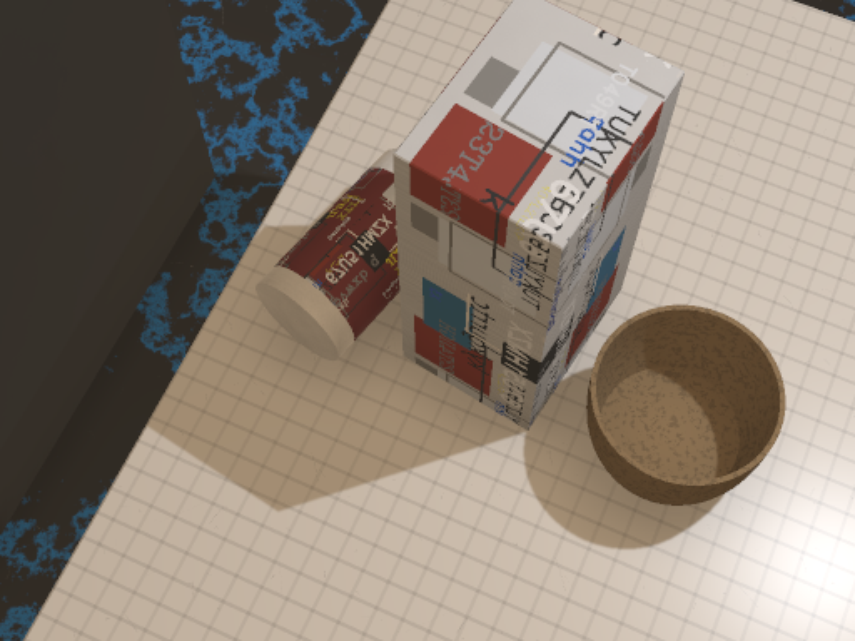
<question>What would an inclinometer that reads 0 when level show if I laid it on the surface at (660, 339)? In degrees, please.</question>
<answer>82</answer>
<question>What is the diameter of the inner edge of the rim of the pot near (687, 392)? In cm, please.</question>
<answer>10.6</answer>
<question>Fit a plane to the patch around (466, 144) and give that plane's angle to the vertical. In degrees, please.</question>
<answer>90</answer>
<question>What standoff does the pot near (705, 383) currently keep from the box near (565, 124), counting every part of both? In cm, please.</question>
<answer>1.9</answer>
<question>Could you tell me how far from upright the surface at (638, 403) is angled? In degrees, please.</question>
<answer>90</answer>
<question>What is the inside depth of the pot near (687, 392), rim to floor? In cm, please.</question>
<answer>6.7</answer>
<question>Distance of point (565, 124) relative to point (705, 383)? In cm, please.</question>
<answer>26.6</answer>
